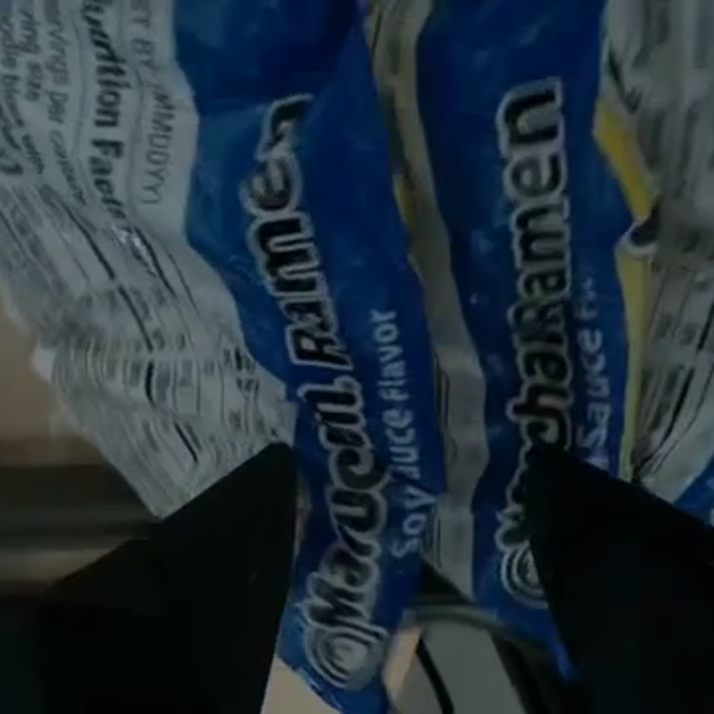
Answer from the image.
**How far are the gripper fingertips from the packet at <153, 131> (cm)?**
~7.0 cm

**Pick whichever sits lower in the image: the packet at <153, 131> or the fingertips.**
the fingertips

